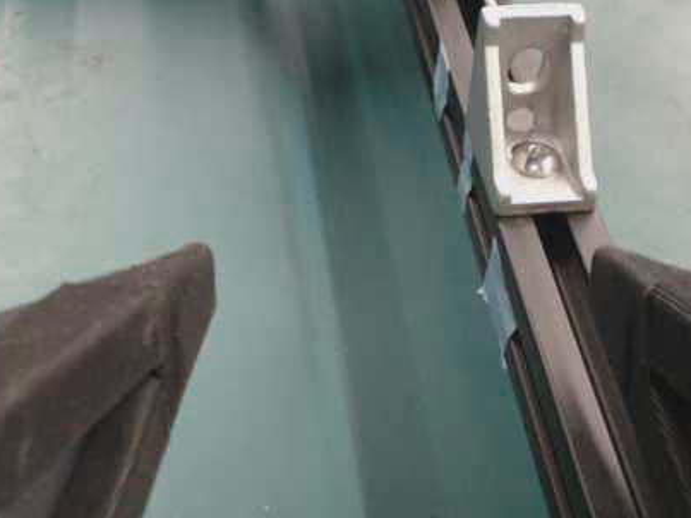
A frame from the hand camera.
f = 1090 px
The real-world distance between the fitting at (x=535, y=112) and the surface at (x=544, y=218) is approximately 2.4 centimeters.
A string stretched from the surface at (x=636, y=138) to the surface at (x=216, y=381) would measure 12.8 centimeters.
The surface at (x=544, y=218) is at a depth of 20.4 centimeters.
